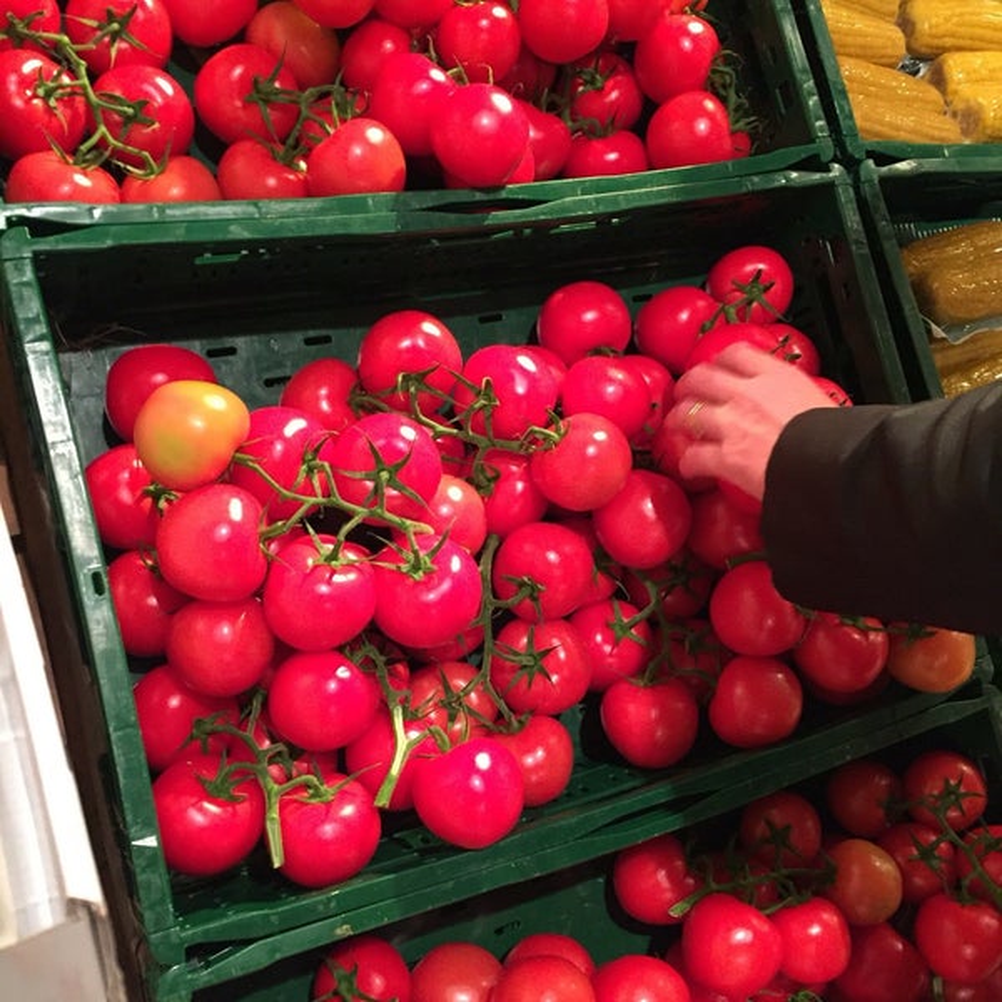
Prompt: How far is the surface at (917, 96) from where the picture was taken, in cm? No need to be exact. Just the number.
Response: 138

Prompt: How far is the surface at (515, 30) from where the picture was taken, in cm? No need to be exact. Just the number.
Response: 111

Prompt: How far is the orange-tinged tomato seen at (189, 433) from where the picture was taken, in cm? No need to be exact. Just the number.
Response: 93

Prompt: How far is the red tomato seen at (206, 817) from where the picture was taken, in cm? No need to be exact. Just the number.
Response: 93

